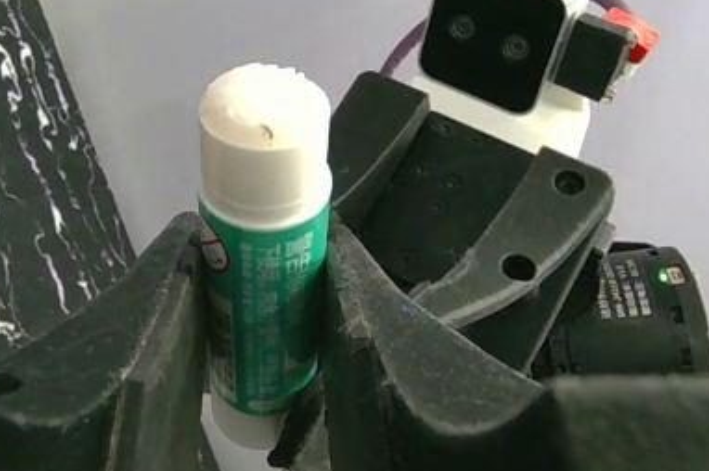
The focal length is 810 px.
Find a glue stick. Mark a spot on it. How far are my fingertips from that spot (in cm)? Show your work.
Where the fingertips would meet: pixel (262, 231), depth ≈ 14.9 cm
Glue stick: pixel (264, 114), depth ≈ 10.4 cm
Forward = object depth - fingertip depth = 10.4 - 14.9 = -4.5 cm
Right of the fingertips ≈ 0.1 cm
Down from the fingertips ≈ -2.0 cm
Total distance = √(forward² + right² + down²) = √((-4.5)² + 0.1² + (-2.0)²) = 4.9 cm
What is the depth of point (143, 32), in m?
0.924
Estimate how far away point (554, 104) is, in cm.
25.0
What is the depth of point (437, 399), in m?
0.070
